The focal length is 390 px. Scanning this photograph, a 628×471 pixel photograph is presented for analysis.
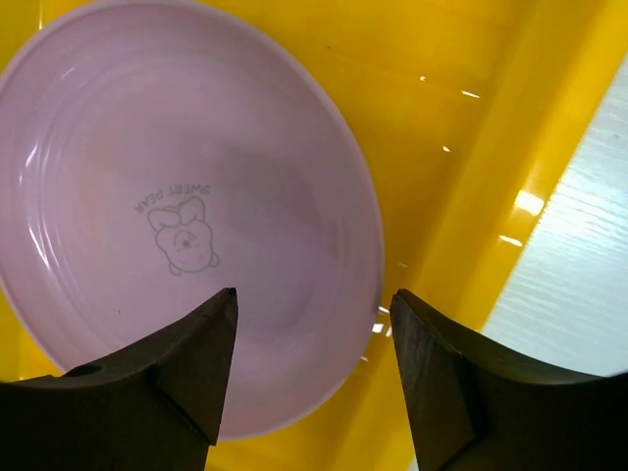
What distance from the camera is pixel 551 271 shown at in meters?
0.178

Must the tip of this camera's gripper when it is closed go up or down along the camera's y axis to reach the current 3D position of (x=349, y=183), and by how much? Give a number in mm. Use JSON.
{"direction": "up", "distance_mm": 45}

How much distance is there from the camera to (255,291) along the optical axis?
0.188 metres

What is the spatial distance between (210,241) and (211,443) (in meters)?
0.098

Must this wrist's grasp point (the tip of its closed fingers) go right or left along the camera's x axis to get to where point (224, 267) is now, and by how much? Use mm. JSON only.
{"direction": "left", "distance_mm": 45}

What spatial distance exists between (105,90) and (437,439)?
0.188 metres

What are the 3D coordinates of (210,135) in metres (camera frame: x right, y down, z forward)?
(-0.049, -0.047, 0.172)

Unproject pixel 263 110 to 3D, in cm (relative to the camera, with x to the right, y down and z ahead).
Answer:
(-2.4, -5.4, 16.1)

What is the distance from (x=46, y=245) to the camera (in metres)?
0.198

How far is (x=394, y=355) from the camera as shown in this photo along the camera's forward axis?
0.188m

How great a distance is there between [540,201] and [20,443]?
12.9 centimetres

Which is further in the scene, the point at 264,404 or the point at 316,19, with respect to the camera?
the point at 264,404

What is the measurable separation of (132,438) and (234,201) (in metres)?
0.126

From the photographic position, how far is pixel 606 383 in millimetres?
41

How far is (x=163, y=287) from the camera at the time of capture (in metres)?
0.199

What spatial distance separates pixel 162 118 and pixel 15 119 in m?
0.066

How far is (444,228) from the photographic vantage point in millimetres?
173

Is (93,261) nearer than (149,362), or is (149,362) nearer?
(149,362)

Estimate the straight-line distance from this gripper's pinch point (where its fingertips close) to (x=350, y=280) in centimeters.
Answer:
2.3

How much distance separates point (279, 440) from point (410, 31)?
0.742 ft

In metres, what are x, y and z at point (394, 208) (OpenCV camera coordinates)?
(0.035, -0.015, 0.181)

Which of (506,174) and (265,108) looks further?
(265,108)

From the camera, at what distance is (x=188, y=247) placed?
0.191m

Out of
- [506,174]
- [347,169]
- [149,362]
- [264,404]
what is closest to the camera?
[149,362]

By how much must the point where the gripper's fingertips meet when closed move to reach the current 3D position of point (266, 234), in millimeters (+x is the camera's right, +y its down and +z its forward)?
(-23, -24, 30)

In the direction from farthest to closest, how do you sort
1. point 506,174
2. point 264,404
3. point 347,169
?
point 264,404, point 347,169, point 506,174

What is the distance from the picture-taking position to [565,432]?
5.1cm
